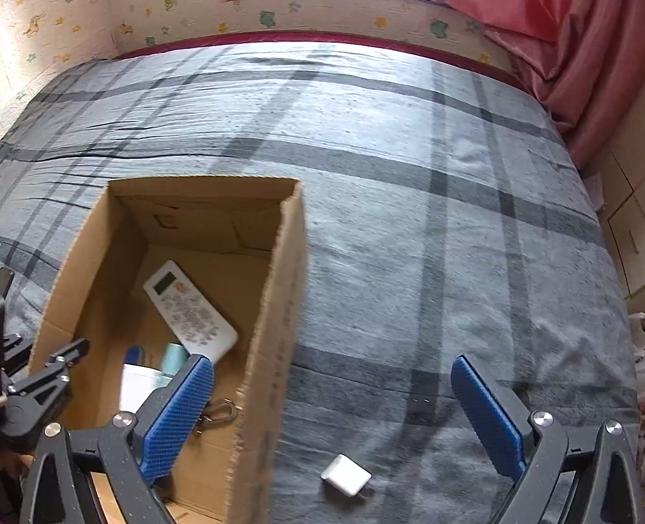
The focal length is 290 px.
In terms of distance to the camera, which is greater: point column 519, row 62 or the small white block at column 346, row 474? Point column 519, row 62 is farther.
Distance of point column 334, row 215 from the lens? That's 36.0 cm.
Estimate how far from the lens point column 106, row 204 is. Its depth is about 24.1 cm.
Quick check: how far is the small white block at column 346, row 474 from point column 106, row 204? Around 34.1 cm, point to point.
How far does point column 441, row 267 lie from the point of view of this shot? Around 31.9 cm.
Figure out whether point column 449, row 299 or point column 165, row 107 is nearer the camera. Point column 449, row 299.
